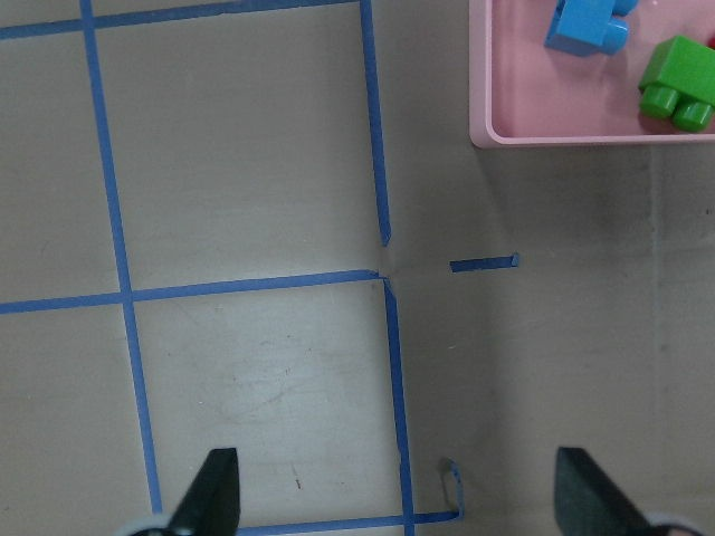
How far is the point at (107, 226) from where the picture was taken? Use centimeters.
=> approx. 46.8 cm
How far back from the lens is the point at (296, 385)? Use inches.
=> approx. 19.1 in
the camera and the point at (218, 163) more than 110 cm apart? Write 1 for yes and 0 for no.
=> 0
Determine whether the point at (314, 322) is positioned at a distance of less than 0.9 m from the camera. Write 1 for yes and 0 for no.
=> 1
